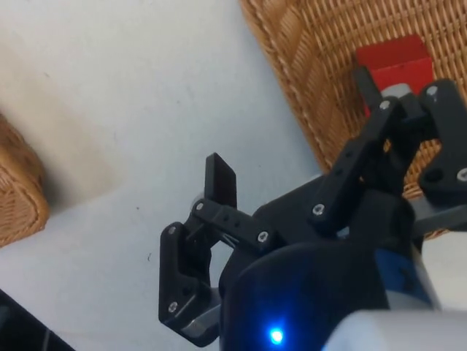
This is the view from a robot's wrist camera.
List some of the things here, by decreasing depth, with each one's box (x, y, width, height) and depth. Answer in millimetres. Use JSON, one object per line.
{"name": "brown wicker basket", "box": [0, 115, 49, 132], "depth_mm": 469}
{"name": "brown wicker basket", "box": [240, 0, 227, 198], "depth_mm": 361}
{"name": "red block", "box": [356, 35, 77, 59], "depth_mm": 322}

